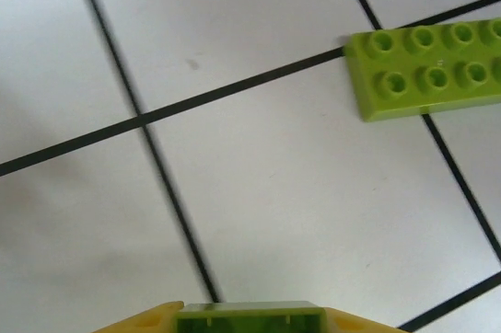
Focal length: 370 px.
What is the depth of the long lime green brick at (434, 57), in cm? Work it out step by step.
Actual span ~ 3.1 cm
Edge pixels: (430, 25), (442, 110)
Span in pixels = sqrt((442 - 430)**2 + (110 - 25)**2) = 86 px
Distance = focal length * actual span / span in pixels = 370 * 3.1 / 86 = 13.3 cm
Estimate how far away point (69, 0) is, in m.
0.131
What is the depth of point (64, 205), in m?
0.116
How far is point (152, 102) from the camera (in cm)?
12.7
